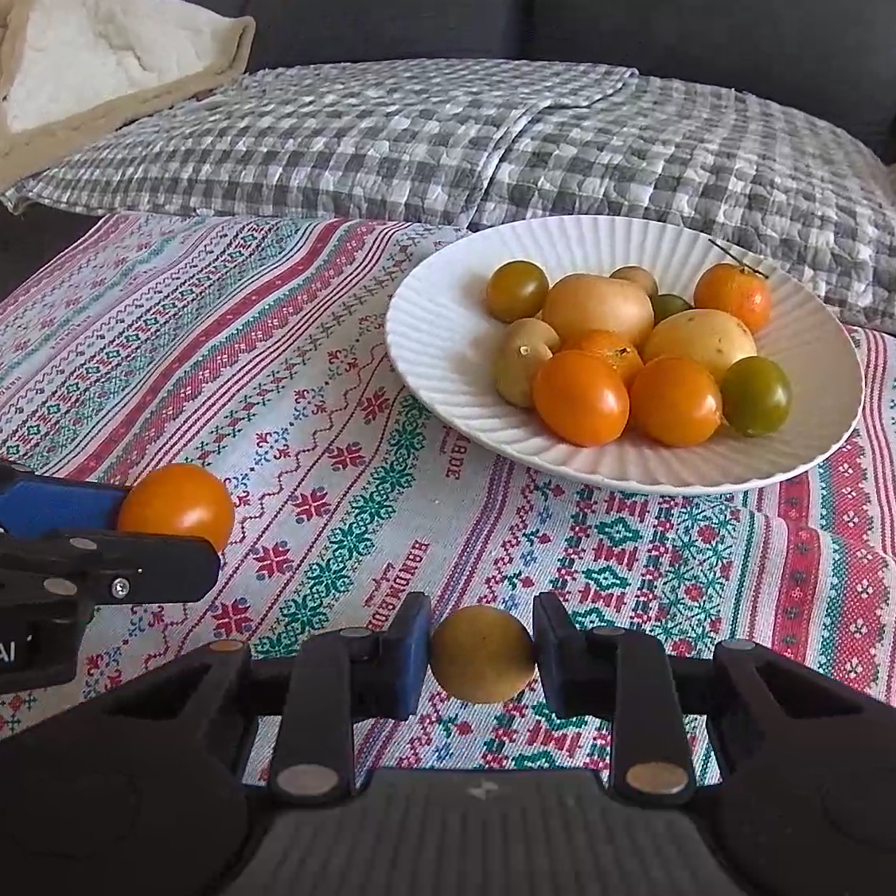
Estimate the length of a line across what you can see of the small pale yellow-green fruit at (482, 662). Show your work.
Real size ≈ 2.2 cm
Endpoints: (482, 605), (482, 703)
Apparent size = 703 - 605 = 98 px
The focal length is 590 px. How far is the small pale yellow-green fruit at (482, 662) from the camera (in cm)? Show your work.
Distance from the camera = focal length × real size / apparent size = 590 × 2.2 / 98 = 13.2 cm
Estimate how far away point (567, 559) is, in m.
0.206
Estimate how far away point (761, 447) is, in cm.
20.2
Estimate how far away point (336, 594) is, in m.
0.201
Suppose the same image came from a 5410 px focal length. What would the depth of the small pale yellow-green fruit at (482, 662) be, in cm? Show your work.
Distance from the camera = focal length × real size / apparent size = 5410 × 2.2 / 98 = 121.4 cm
